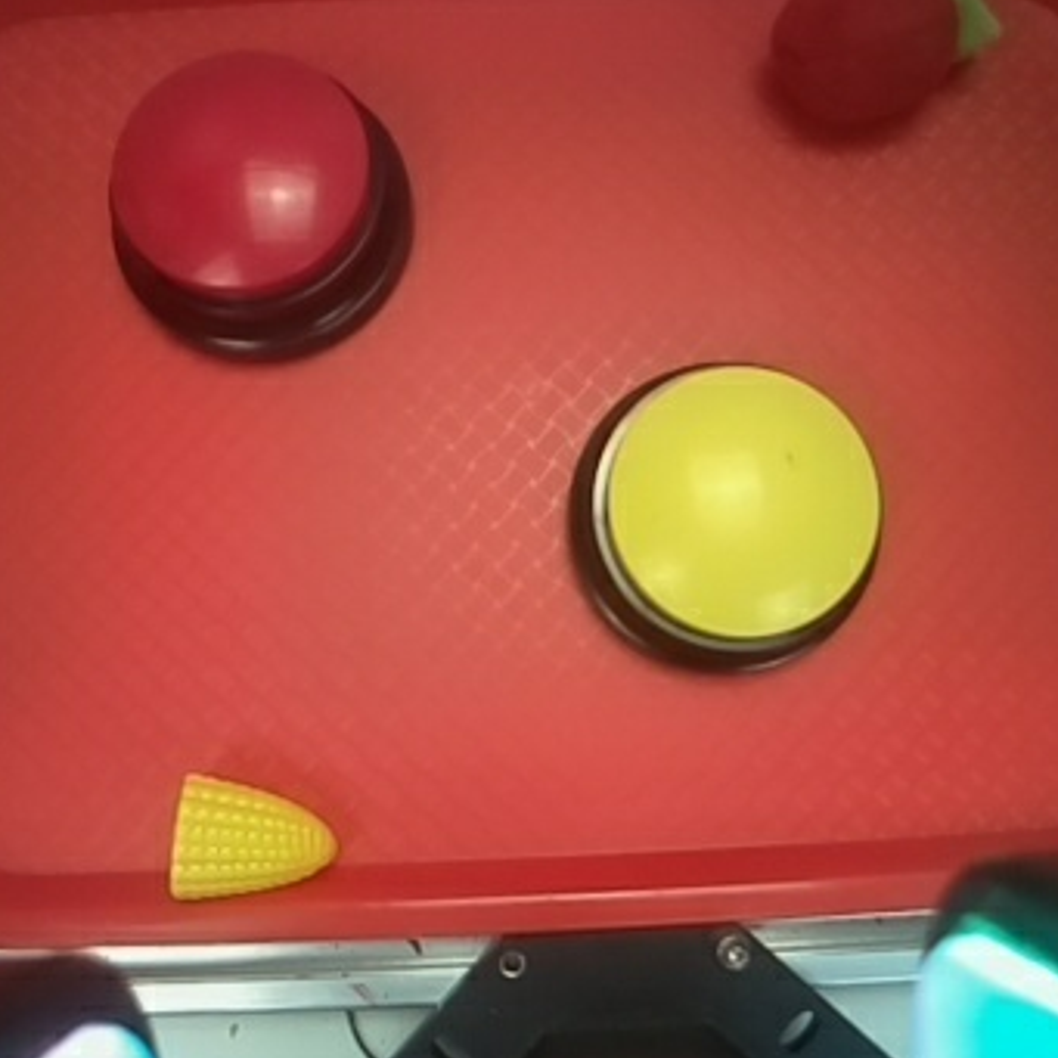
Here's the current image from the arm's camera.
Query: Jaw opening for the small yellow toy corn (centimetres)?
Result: 2.9 cm
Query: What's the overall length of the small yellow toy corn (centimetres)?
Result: 4.2 cm
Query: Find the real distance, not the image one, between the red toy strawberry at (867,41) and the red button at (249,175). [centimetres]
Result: 18.0 cm
